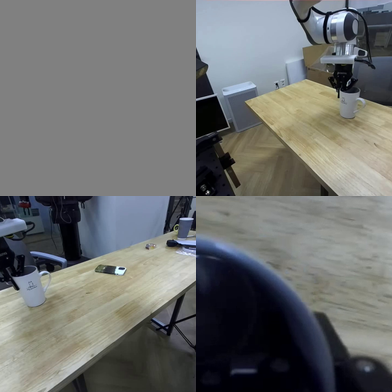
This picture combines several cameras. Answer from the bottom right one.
Operator: Please tell me the depth of the spot at pixel (198, 232) as seen from the camera.
Robot: 245 mm
Operator: Find the distance between the spot at pixel (324, 231) and the camera.
Robot: 252 mm
Operator: Figure out the depth difference between the spot at pixel (322, 220) and the closer spot at pixel (251, 367)
Robot: 123 mm
